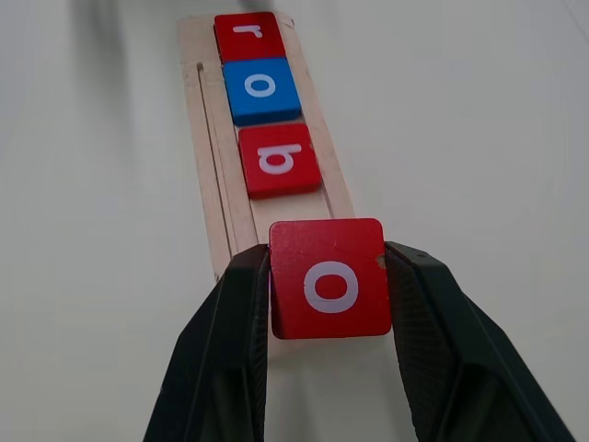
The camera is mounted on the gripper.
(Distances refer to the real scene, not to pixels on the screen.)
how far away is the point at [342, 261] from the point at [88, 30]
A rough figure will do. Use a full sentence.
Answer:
distance from the point at [88, 30] to the point at [342, 261] is roughly 18cm
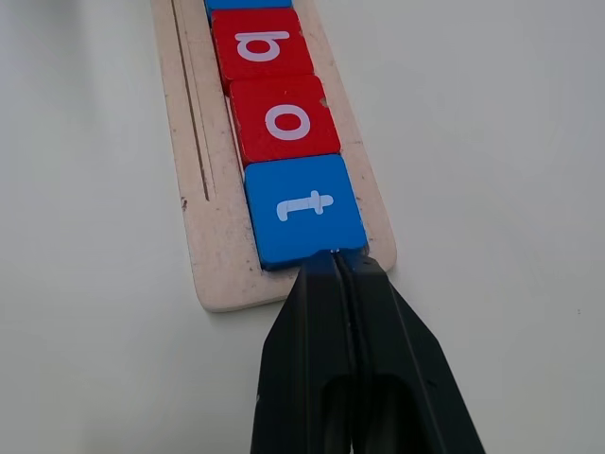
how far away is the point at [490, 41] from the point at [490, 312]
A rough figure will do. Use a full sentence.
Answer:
distance from the point at [490, 312] to the point at [490, 41] is roughly 12cm
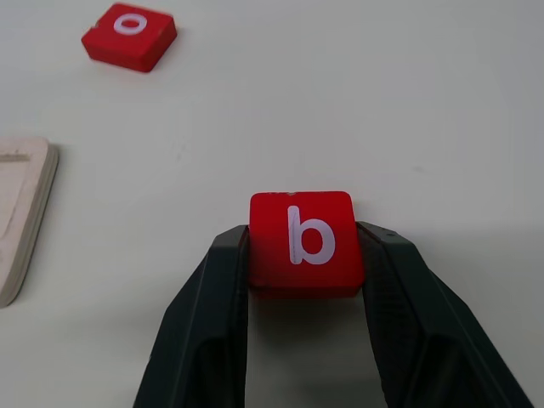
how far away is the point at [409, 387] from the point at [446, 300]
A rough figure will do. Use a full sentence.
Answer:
distance from the point at [446, 300] to the point at [409, 387] is roughly 2cm
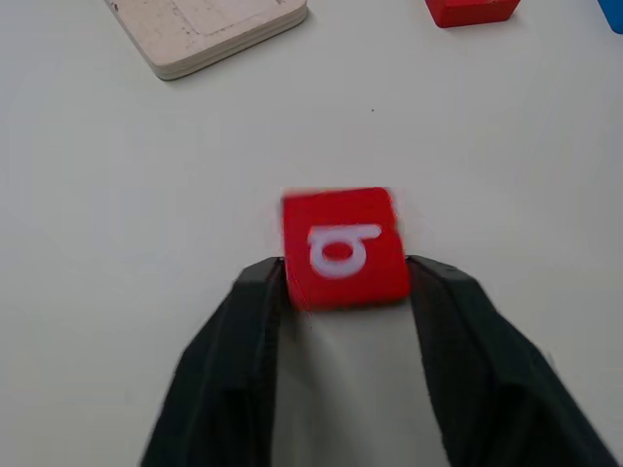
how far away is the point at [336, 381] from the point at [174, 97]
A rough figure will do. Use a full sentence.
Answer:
distance from the point at [174, 97] to the point at [336, 381] is roughly 10cm
